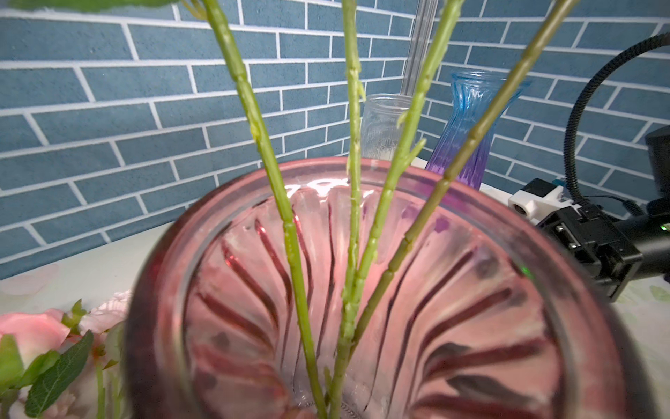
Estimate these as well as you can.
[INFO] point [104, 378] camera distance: 0.210 metres.
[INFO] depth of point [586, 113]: 0.458 metres.
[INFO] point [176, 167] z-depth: 0.395 metres.
